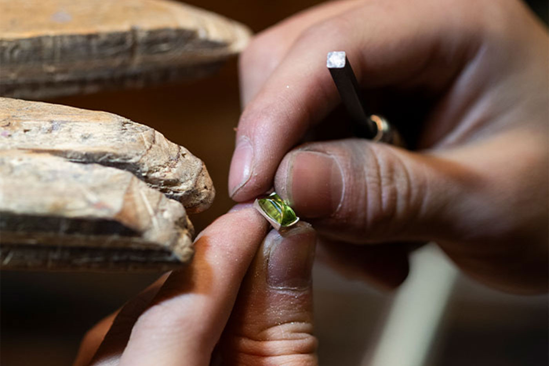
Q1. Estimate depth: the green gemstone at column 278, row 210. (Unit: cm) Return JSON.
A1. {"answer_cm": 19}

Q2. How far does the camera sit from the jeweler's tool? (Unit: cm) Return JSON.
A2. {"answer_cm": 21}

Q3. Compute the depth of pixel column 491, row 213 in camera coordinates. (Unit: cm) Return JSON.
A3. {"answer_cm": 23}

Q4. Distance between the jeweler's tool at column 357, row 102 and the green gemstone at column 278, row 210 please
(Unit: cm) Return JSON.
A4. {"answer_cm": 4}

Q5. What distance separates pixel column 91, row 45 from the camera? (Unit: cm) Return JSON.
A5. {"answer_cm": 22}

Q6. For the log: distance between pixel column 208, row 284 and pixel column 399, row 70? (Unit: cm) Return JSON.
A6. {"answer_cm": 10}

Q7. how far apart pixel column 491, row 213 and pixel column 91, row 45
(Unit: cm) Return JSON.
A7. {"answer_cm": 12}

